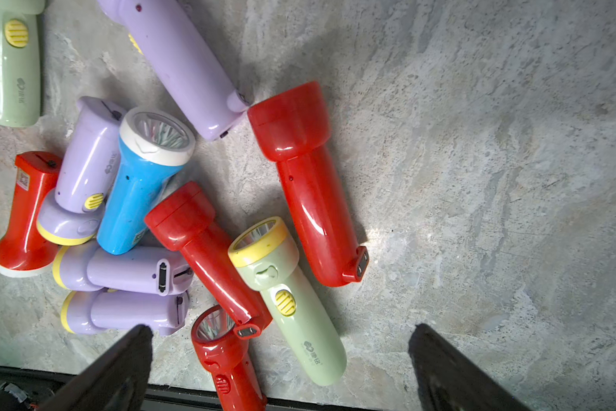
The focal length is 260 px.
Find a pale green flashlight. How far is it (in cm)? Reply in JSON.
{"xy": [264, 252], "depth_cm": 17.1}
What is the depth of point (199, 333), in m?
0.222
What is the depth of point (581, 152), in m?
0.150
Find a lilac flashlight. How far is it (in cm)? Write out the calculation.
Pixel: (71, 214)
Edge pixels: (60, 244), (109, 101)
Span in pixels = sqrt((109 - 60)**2 + (244 - 101)**2) = 151 px
Actual span ~ 12.2 cm
Distance = focal length * actual span / span in pixels = 260 * 12.2 / 151 = 21.0 cm
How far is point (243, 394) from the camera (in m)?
0.233
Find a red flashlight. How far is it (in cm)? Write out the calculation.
Pixel: (179, 221)
Edge pixels: (166, 197), (266, 325)
Span in pixels = sqrt((266 - 166)**2 + (325 - 197)**2) = 162 px
Actual span ~ 11.7 cm
Distance = focal length * actual span / span in pixels = 260 * 11.7 / 162 = 18.8 cm
